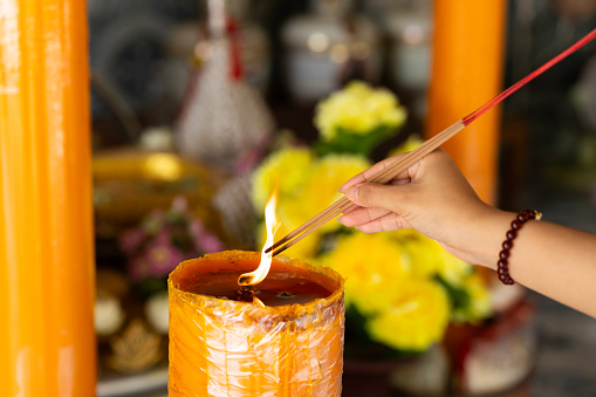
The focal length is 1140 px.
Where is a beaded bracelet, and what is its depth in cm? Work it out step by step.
Pixel: (509, 245)
Edges: (499, 279), (526, 210)
Span in the image = √((526 − 499)² + (279 − 210)²) = 74 px
True span ≈ 6.0 cm
Depth = focal length × true span ÷ span in the image = 1140 × 6.0 ÷ 74 = 92.4 cm
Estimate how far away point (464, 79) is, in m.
1.724
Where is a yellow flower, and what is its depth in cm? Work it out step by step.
Pixel: (357, 110)
Edges: (315, 117), (402, 107)
Span in the image = √((402 − 315)² + (117 − 107)²) = 88 px
True span ≈ 10.8 cm
Depth = focal length × true span ÷ span in the image = 1140 × 10.8 ÷ 88 = 139.9 cm
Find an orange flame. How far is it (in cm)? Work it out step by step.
Pixel: (265, 257)
Edges: (253, 285), (276, 191)
Span in the image = √((276 − 253)² + (285 − 191)²) = 97 px
True span ≈ 7.3 cm
Depth = focal length × true span ÷ span in the image = 1140 × 7.3 ÷ 97 = 85.8 cm
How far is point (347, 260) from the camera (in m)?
1.258
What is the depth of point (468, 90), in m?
1.728
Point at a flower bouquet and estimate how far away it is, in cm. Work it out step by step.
Pixel: (369, 262)
Edges: (317, 105), (427, 349)
Span in the image = √((427 − 317)² + (349 − 105)²) = 268 px
True span ≈ 31.3 cm
Depth = focal length × true span ÷ span in the image = 1140 × 31.3 ÷ 268 = 133.1 cm
